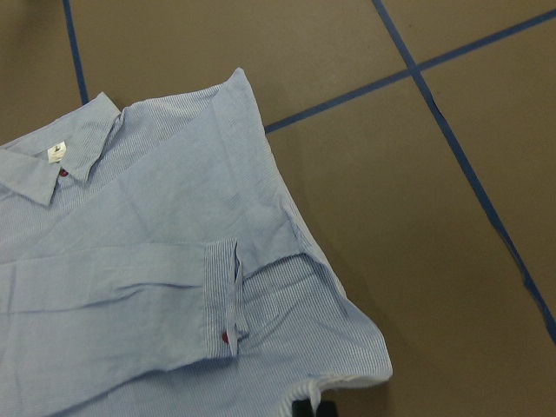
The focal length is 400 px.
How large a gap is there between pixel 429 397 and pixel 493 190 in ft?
0.69

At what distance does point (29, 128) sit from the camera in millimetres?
539

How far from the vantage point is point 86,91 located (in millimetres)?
540

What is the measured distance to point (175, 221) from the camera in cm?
45.8

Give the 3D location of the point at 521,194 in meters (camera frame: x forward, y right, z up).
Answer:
(0.403, 0.244, 0.013)

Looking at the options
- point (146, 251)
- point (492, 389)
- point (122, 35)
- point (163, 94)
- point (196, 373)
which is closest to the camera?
point (492, 389)

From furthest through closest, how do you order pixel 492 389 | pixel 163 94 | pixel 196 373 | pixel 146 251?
pixel 163 94 > pixel 146 251 > pixel 196 373 > pixel 492 389

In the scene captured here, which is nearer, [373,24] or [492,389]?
[492,389]

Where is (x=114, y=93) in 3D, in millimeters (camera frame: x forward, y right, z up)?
(532, -218, 151)

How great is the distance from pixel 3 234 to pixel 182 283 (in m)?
0.25

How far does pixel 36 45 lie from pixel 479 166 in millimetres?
614

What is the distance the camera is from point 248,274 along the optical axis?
1.400ft

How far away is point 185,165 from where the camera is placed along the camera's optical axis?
0.47 m

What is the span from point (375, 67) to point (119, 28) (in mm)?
359

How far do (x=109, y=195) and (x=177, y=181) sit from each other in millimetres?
88

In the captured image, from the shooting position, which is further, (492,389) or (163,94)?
(163,94)

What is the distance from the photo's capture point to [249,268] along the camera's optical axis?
1.407ft

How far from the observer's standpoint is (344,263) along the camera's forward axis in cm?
41.5

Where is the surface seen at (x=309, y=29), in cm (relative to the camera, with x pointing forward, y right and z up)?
(50.5, 3.8, 22.4)

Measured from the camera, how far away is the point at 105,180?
490mm

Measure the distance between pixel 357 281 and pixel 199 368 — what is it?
0.601 ft

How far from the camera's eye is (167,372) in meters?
0.41
